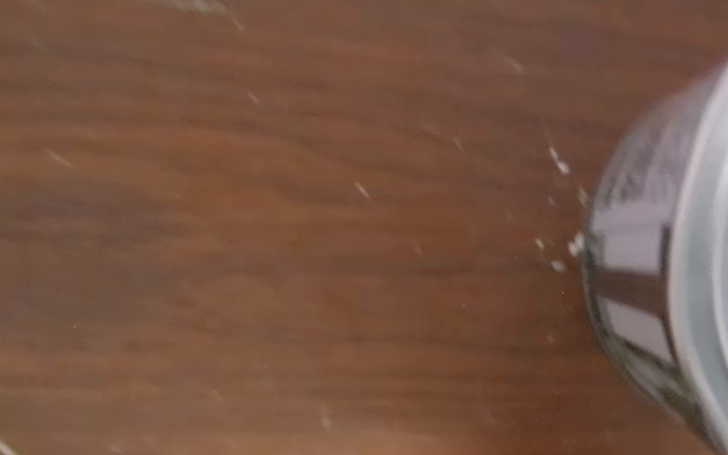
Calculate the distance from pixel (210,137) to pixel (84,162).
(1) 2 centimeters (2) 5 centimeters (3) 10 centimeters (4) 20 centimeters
1

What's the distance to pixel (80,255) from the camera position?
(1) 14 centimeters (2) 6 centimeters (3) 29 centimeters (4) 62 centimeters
1

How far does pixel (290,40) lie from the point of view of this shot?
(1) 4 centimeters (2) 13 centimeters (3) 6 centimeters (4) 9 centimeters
2

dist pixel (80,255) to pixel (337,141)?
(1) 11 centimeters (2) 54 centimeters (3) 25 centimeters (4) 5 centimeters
4

